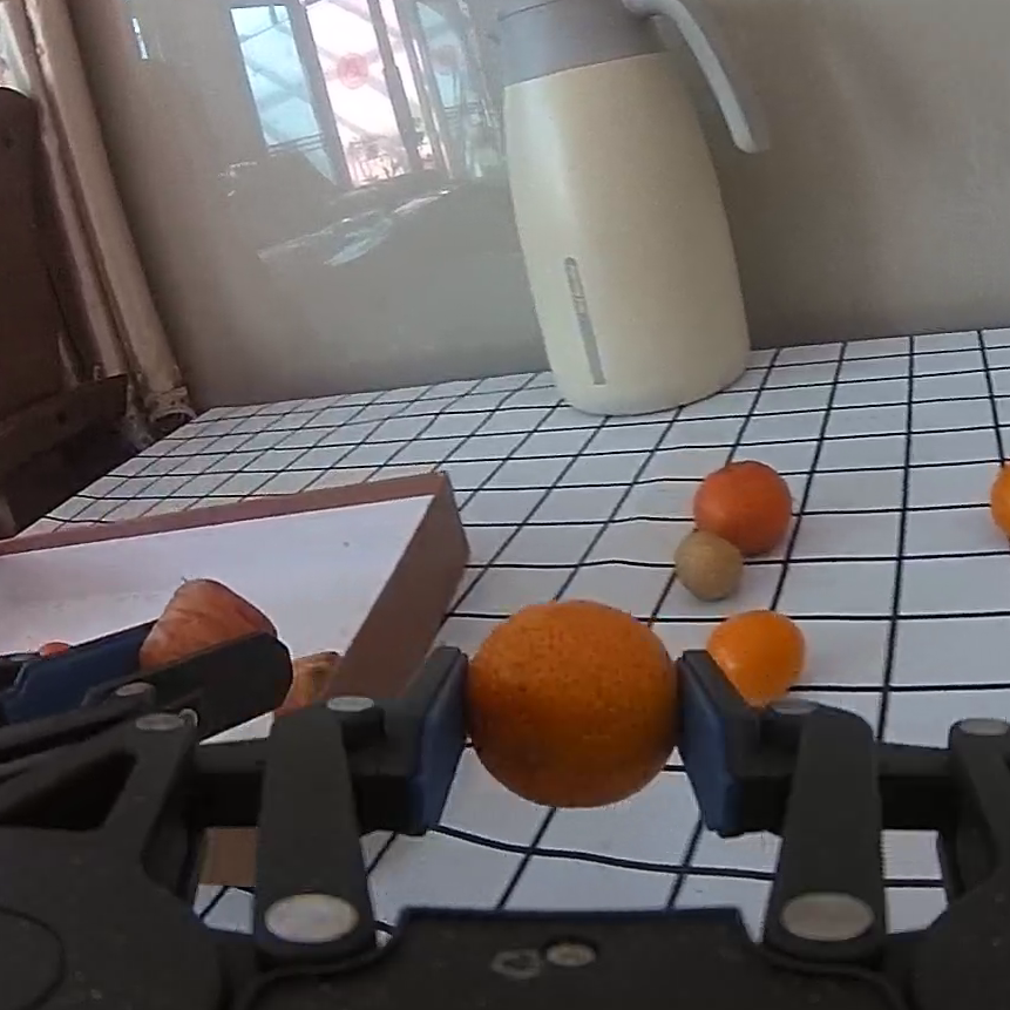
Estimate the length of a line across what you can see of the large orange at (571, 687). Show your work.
True size ≈ 3.1 cm
Edges: (571, 601), (571, 807)
Size in the image = 807 - 601 = 206 px
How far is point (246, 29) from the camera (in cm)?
68.2
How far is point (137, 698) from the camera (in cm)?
15.1
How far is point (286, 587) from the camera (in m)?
0.425
